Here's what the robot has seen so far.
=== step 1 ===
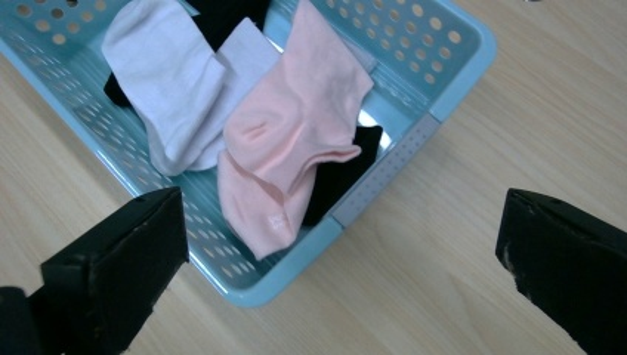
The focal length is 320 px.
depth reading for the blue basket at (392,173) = 17.0 centimetres
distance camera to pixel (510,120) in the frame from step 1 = 26.0 centimetres
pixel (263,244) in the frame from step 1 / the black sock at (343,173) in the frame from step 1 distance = 7.5 centimetres
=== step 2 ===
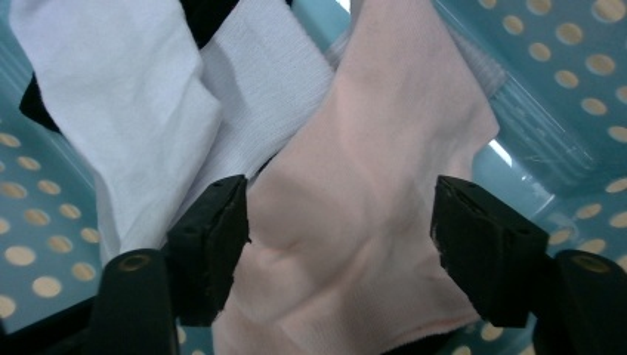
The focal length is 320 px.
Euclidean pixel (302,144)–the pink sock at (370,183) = 3.1 centimetres
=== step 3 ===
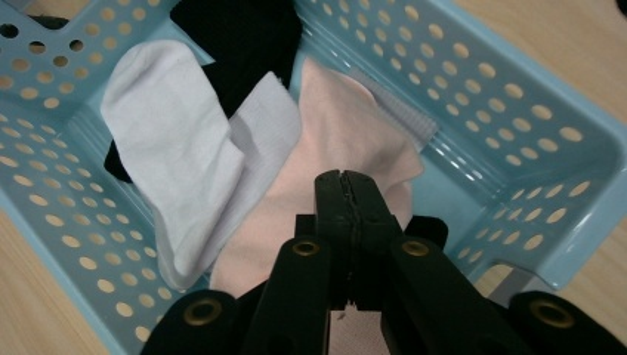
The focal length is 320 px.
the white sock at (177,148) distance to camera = 21.4 centimetres
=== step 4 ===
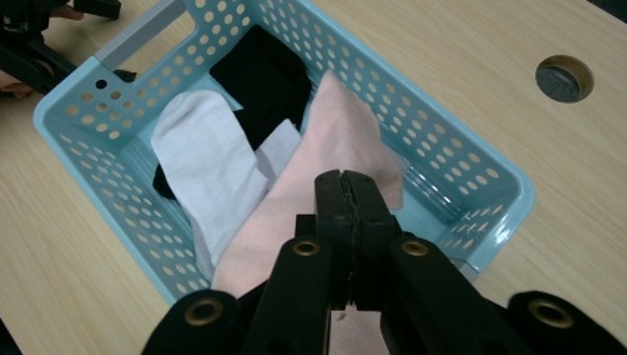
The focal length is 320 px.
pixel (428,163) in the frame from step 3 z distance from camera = 21.0 centimetres
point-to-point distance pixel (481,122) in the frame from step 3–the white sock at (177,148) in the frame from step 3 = 18.8 centimetres
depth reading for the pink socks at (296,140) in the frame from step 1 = 23.0 centimetres
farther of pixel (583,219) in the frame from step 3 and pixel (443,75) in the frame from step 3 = pixel (443,75) in the frame from step 3
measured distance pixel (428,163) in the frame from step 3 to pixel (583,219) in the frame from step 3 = 9.7 centimetres
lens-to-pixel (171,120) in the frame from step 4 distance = 30.4 centimetres
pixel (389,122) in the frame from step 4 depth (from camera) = 26.8 centimetres
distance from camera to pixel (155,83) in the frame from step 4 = 28.9 centimetres
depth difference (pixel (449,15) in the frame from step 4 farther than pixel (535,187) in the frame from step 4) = 4.6 centimetres
